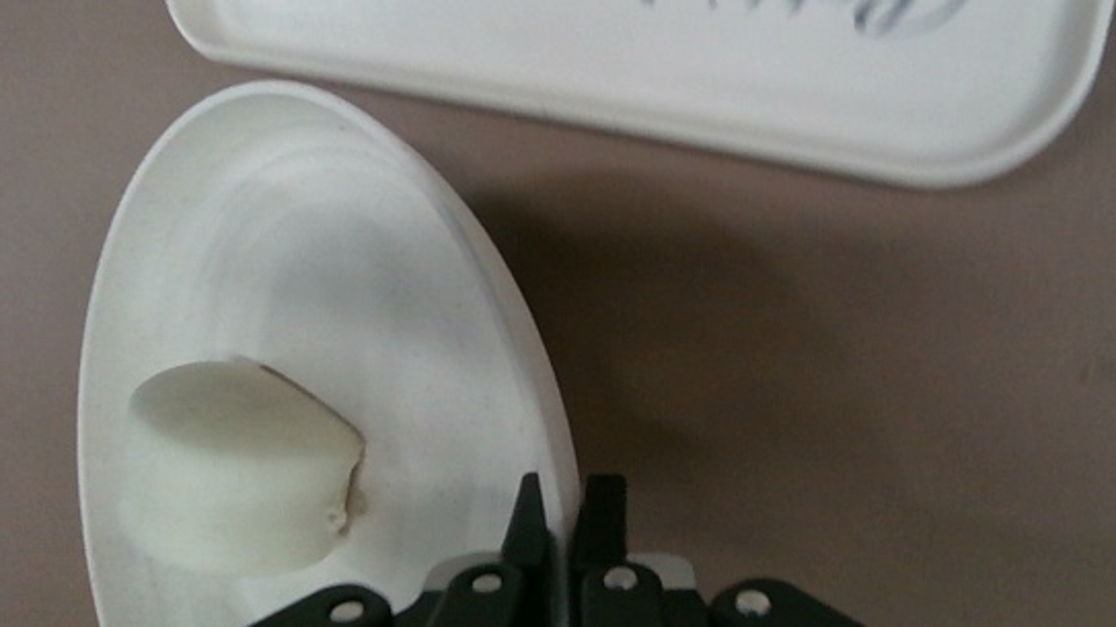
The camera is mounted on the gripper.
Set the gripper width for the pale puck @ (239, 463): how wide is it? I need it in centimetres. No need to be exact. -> 5
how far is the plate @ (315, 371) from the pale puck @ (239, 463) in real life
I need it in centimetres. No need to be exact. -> 3
